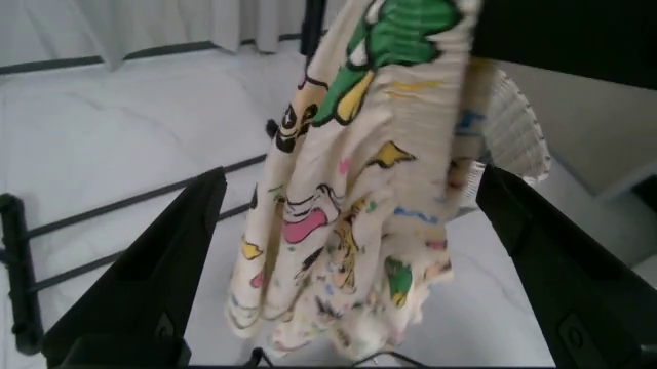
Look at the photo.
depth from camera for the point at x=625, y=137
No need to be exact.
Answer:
111 centimetres
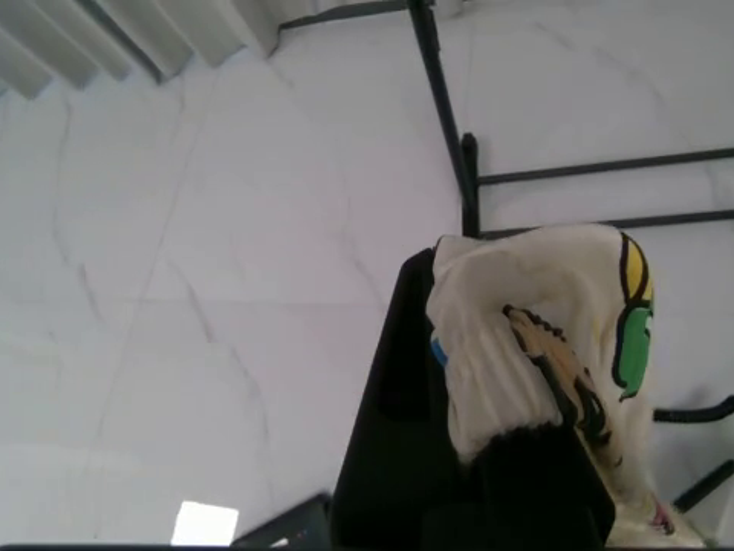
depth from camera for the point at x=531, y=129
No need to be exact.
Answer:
115 centimetres
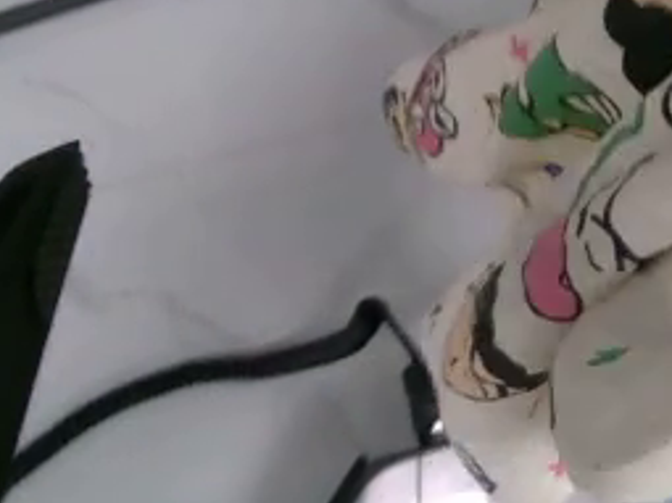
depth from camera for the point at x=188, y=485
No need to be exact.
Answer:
72 centimetres
